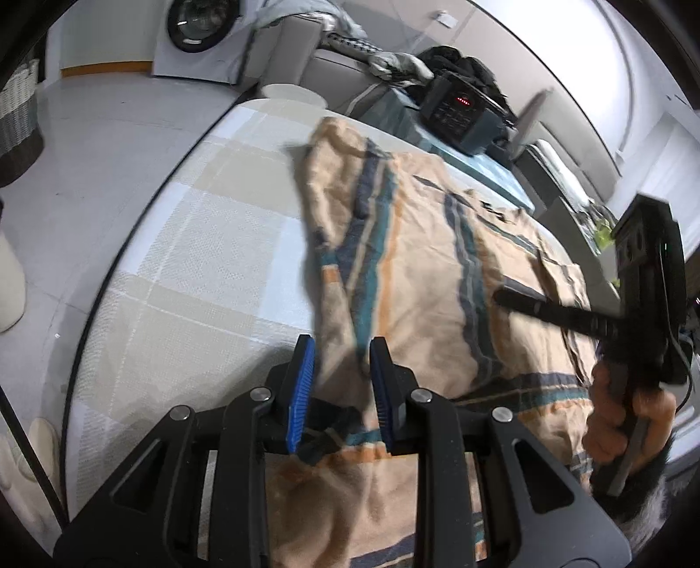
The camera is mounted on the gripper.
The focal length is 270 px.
[request] What distance is point [280, 229] from the camera at? [centimetres] Answer in a sentence.
[reply] Its depth is about 18.6 cm.
[request] Looking at this photo, is point [325, 229] or point [246, 289] farther from where the picture was taken? Tell me briefly.
[reply] point [325, 229]
[request] Could you figure out which of point [459, 237] and point [149, 195] is farther away? Answer in a sentence.
[reply] That would be point [149, 195].
[request] I want to know how far point [241, 122] is from the camera. [centimetres] Answer in a sentence.
[reply] It's roughly 25.1 cm from the lens.
[request] From the camera, how far is point [424, 424]? [centimetres] Tell me briefly.
[reply] Estimated at 6.8 cm.
